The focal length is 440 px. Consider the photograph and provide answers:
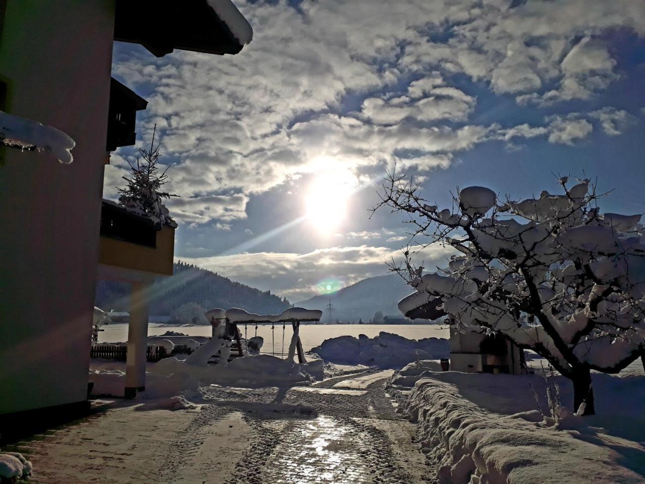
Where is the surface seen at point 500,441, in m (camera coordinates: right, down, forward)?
(1.96, 2.20, 4.83)

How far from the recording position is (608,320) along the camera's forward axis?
22.4 ft

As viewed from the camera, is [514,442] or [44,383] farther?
[44,383]

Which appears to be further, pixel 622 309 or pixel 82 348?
pixel 82 348

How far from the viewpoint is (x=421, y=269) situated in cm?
918

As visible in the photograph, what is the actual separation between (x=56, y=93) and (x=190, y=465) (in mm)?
7030

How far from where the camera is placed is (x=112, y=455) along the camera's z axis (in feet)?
20.0

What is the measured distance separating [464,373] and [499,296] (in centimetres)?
632

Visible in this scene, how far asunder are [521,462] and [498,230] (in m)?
3.60

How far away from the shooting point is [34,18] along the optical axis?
7.82 metres

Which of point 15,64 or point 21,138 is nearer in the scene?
point 21,138

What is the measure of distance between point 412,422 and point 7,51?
1032 centimetres

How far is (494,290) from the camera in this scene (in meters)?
7.65

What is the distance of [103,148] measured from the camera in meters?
9.41

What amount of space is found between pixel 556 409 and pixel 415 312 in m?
11.7

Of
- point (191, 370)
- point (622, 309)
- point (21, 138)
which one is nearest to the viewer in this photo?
point (21, 138)

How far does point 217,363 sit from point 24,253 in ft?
52.3

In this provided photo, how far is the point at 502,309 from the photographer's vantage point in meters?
7.41

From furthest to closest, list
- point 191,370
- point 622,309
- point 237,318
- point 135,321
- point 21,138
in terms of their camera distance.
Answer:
1. point 237,318
2. point 191,370
3. point 135,321
4. point 622,309
5. point 21,138

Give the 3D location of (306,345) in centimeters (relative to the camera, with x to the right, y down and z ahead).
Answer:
(-194, 1261, 5366)

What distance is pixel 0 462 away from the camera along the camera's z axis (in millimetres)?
4234

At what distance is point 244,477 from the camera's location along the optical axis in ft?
17.7

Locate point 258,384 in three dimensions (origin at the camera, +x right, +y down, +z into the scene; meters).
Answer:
(-2.50, 5.58, 17.19)
